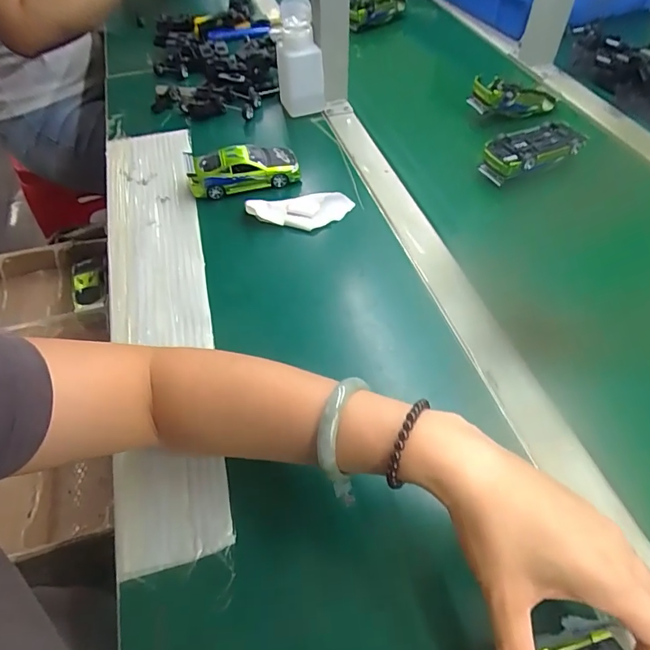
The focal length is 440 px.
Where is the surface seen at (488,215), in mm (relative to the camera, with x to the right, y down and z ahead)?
(225, -151, 611)

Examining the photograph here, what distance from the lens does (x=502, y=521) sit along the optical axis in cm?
21.6

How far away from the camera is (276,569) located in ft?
0.973

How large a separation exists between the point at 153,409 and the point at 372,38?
82.3cm

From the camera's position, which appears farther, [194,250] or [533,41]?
[533,41]

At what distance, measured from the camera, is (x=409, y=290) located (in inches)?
18.27

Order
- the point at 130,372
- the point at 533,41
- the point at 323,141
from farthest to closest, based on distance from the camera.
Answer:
the point at 533,41 → the point at 323,141 → the point at 130,372

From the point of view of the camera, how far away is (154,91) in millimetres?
661

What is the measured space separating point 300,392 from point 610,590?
0.183 m

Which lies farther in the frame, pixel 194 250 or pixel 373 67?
pixel 373 67

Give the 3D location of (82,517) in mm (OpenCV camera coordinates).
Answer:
(-278, 221, 509)

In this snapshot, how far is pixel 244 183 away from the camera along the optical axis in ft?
1.698

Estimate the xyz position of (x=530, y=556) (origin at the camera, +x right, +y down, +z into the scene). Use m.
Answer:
(0.098, 0.111, 0.211)

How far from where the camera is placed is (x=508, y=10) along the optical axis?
2.506ft

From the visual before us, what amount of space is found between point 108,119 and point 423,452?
65.4 cm

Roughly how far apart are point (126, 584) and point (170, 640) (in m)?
0.046

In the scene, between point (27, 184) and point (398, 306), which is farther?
point (27, 184)

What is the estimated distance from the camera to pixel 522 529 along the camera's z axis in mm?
213

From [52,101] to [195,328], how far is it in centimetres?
87.3

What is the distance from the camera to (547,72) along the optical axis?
26.69 inches

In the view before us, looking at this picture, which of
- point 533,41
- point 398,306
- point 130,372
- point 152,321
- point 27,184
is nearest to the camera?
point 130,372

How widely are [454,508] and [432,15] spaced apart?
94.8 cm

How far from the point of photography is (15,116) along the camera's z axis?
958 millimetres
